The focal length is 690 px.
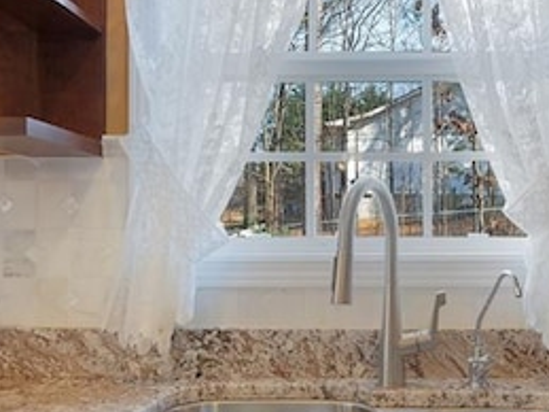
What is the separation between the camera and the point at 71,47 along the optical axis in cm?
164

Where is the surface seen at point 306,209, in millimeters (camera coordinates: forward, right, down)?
(1682, 82, 9)

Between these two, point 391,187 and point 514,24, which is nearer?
point 514,24

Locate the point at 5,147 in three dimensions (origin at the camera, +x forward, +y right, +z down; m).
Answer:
(1.42, -0.50, -0.11)

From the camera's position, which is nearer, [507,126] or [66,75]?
[507,126]

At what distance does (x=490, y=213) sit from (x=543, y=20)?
0.46 metres

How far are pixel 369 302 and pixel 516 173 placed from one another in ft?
1.40

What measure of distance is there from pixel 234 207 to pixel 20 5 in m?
0.61

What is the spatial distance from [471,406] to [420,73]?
0.78m

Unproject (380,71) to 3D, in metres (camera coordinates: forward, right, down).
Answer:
(1.65, 0.26, -0.32)

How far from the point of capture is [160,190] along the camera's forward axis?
148 cm

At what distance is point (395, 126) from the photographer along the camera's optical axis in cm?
166

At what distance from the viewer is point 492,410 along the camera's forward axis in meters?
1.31

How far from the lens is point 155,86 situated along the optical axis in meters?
1.51

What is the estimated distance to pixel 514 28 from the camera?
138 centimetres

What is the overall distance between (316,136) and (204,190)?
0.36 meters

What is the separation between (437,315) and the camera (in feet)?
4.63

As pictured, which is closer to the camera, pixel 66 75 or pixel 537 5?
pixel 537 5

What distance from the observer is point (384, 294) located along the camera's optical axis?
139 centimetres

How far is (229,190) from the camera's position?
1482mm

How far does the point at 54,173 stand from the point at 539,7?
1098 mm
